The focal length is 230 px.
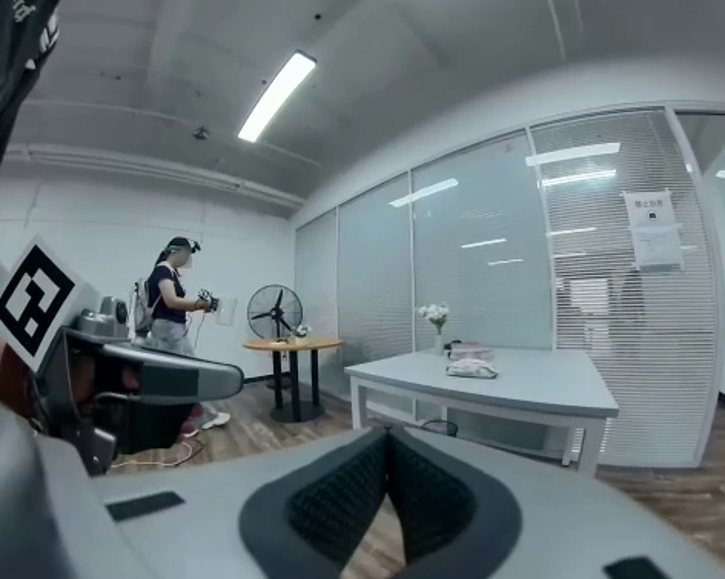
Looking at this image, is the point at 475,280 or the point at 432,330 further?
the point at 432,330

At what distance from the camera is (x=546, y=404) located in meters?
0.452

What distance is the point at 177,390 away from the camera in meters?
0.128

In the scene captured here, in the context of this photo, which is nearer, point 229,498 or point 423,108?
point 229,498

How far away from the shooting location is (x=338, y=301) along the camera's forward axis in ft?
9.349

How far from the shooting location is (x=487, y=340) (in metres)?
1.497

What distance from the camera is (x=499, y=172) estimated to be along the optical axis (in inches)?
60.34

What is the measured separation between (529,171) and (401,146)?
1.391 m

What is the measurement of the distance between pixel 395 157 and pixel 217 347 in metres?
3.281

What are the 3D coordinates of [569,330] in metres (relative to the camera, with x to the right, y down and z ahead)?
(1.279, 0.229, 1.105)

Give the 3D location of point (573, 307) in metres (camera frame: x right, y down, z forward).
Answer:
(1.299, 0.082, 1.101)

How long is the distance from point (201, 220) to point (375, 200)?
2.564m

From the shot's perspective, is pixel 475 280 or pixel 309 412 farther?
pixel 309 412

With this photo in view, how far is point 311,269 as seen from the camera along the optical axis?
340.1cm

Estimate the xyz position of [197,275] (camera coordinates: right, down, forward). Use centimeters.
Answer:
(-229.9, -23.5, 294.3)

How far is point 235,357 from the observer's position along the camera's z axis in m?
3.066

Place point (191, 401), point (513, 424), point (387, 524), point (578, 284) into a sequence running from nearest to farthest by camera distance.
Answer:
point (191, 401), point (387, 524), point (578, 284), point (513, 424)

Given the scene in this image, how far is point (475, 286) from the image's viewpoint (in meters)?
1.615

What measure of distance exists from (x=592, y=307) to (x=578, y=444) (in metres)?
0.904

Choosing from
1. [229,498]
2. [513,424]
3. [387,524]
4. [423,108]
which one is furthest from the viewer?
[423,108]

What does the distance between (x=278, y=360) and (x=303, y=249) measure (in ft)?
6.055

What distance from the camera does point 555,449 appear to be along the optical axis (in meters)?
1.024

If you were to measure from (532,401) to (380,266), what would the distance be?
1989 millimetres
